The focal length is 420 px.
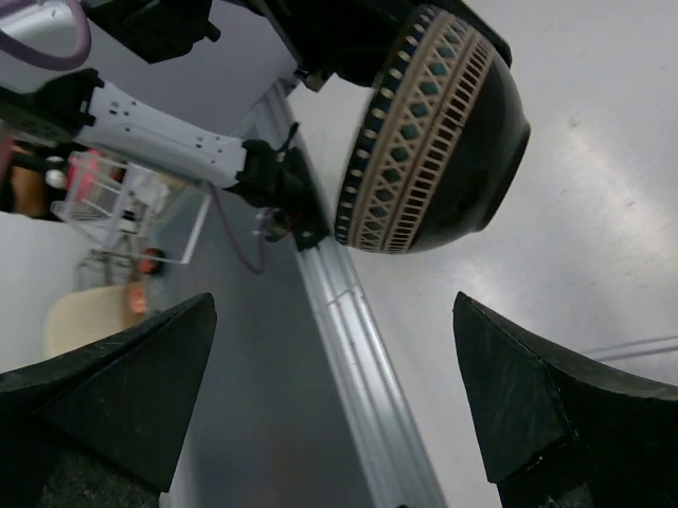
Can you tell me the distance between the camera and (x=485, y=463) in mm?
115

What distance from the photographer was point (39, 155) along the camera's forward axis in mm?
1420

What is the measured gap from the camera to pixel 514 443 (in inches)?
3.74

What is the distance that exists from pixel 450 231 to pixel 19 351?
2.994m

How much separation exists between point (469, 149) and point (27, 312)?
305.0 cm

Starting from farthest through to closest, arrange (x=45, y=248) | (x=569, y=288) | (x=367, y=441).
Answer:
1. (x=45, y=248)
2. (x=367, y=441)
3. (x=569, y=288)

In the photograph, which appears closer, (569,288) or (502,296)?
(569,288)

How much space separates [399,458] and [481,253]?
26.4 cm

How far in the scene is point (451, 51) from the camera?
149 millimetres

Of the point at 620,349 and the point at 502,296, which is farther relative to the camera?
the point at 502,296

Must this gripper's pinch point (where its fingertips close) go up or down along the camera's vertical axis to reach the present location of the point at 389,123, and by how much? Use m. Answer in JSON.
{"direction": "up", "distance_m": 0.064}

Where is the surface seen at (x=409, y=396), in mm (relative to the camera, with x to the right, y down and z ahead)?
(76, 177, 511)

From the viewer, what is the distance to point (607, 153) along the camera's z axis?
0.428 meters

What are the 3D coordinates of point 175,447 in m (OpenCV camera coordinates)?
(-0.048, 0.055, 0.116)

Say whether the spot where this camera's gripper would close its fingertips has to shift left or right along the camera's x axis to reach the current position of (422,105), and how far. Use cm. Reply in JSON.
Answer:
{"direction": "right", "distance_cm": 3.1}

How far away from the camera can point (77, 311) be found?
5.141ft

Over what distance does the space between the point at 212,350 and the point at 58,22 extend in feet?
1.965

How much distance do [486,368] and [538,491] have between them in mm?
34

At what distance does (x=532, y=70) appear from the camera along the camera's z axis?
504mm

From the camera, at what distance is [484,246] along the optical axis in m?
0.492

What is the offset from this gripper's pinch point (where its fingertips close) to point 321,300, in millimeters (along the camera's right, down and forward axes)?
(-34, 55, 490)

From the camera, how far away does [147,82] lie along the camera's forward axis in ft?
2.522

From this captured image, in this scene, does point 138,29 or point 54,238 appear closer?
point 138,29

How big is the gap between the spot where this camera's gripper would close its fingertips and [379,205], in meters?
0.041

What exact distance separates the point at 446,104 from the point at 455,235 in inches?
2.22

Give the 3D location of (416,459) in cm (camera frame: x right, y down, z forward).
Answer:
(8.1, 24.3, 48.4)

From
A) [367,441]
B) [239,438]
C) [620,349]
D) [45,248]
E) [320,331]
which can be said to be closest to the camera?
[620,349]
